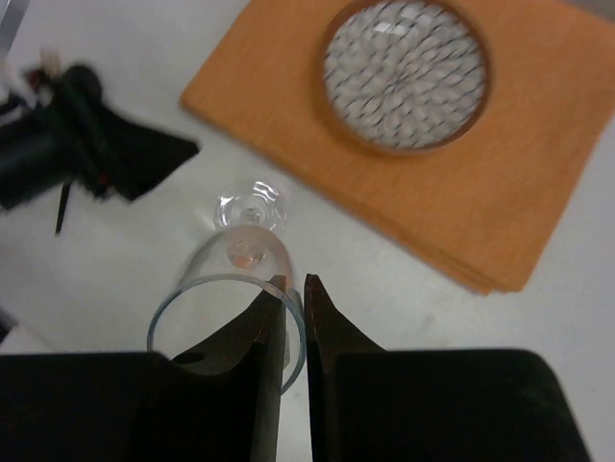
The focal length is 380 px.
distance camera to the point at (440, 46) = 45.9 cm
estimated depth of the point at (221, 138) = 46.1 cm
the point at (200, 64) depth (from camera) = 47.3 cm
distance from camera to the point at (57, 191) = 45.1 cm
